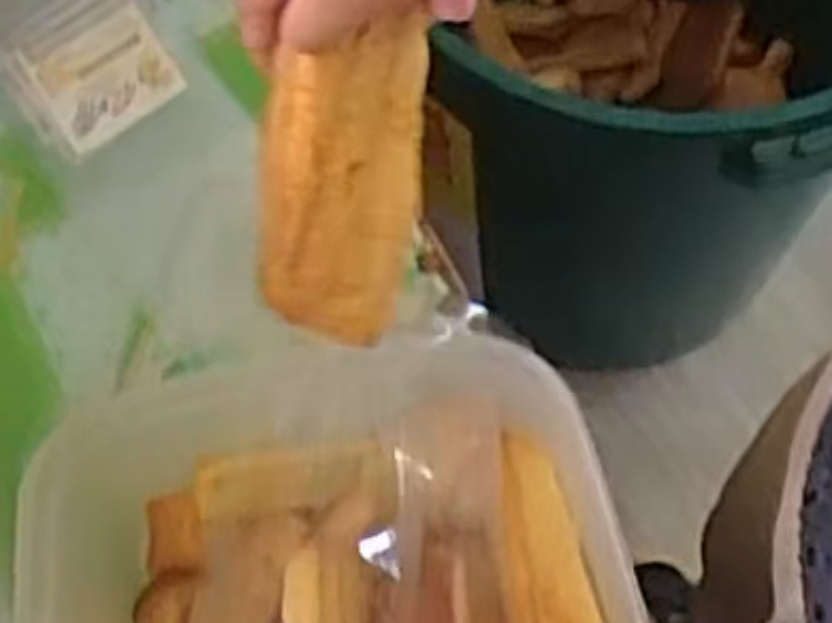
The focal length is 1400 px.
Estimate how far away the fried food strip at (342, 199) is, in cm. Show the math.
Endpoints: (365, 28), (348, 346)
Actual span ~ 11.2 cm
Span in pixels = sqrt((365 - 348)**2 + (346 - 28)**2) = 318 px
Distance = focal length * actual span / span in pixels = 1400 * 11.2 / 318 = 49.3 cm
